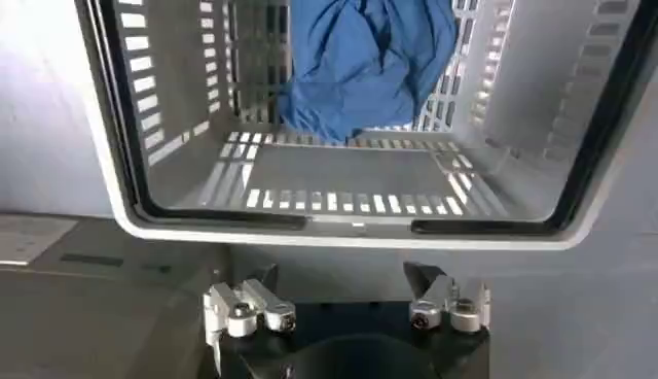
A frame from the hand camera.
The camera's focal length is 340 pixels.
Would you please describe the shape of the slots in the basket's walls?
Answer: The slots are roughly rectangular.
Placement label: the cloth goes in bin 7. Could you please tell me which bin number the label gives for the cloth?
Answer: The label says the cloth goes in bin 7.
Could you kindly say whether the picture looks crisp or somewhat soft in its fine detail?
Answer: The picture looks somewhat soft, with fine detail slightly blurred.
Distance of the blue cloth @ (365,63) from the lens (centimeters)? Just the number.
Answer: 39.0
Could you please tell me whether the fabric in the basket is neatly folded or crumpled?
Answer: The fabric is crumpled in a loose heap.
